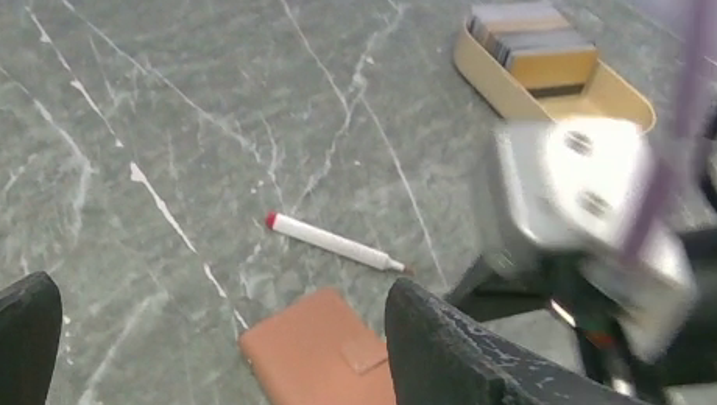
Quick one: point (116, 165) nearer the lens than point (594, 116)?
yes
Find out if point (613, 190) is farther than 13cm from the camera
yes
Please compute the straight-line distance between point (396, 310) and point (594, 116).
~56.3cm
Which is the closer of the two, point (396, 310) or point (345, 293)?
point (396, 310)
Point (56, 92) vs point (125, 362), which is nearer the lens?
point (125, 362)
